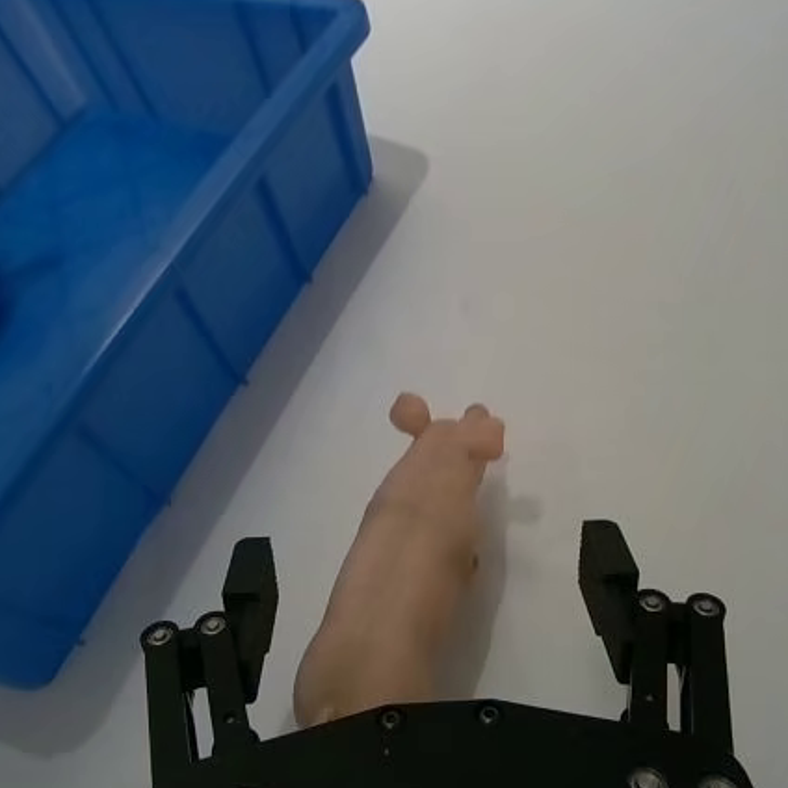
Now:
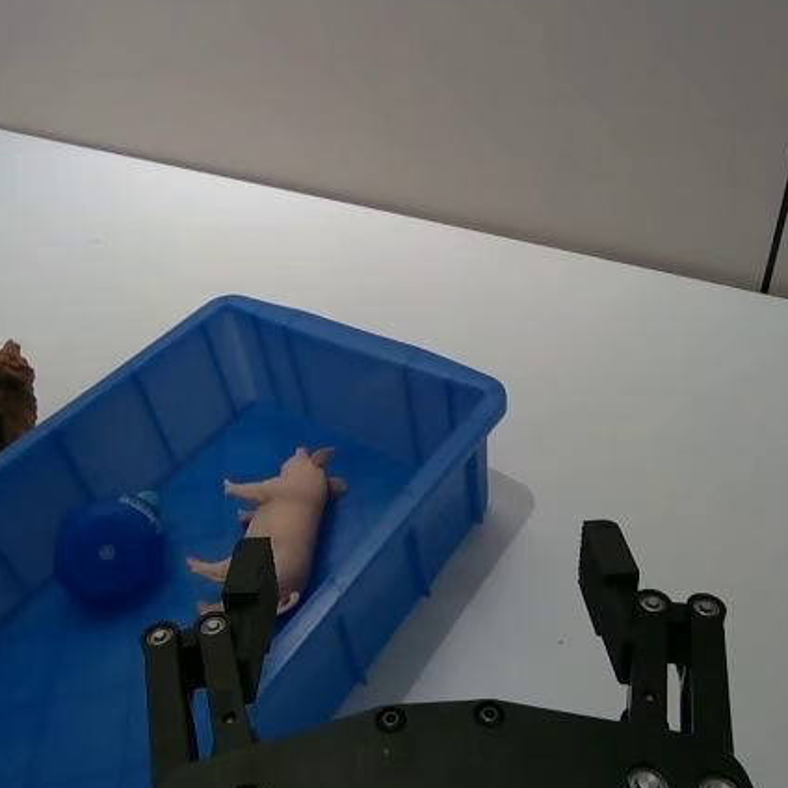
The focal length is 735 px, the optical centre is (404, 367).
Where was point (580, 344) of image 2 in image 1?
out of view
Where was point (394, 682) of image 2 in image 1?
[277, 384]
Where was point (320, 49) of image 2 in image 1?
out of view
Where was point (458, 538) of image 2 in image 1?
[340, 213]
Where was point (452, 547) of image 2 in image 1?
[335, 225]
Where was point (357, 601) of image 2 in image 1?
[206, 278]
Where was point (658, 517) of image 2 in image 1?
[574, 159]
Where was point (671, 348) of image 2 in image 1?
out of view
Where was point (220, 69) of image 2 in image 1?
out of view
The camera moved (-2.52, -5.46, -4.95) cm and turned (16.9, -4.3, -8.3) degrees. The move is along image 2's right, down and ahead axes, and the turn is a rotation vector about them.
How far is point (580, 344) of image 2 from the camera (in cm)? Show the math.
Match in image 1: out of view, so can't triangulate
Depth by eye ≈ 45.0 cm
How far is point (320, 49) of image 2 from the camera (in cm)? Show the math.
Match in image 1: out of view, so can't triangulate
Depth by eye ≈ 56.7 cm
